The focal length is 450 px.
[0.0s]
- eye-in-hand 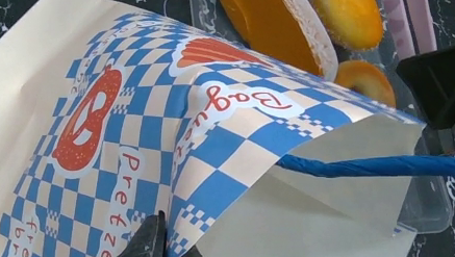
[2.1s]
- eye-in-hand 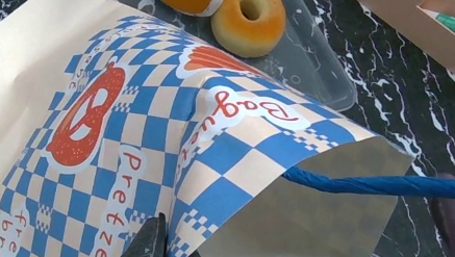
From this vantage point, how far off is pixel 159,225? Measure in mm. 130 mm.
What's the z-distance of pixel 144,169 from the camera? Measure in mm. 158 mm.
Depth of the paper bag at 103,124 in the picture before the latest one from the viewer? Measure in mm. 180 mm.
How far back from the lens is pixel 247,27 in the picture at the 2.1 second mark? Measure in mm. 496 mm.
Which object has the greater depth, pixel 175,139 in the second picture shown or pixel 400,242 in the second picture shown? Pixel 400,242 in the second picture shown.
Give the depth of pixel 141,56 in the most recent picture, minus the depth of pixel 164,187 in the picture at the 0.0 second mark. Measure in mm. 41 mm.
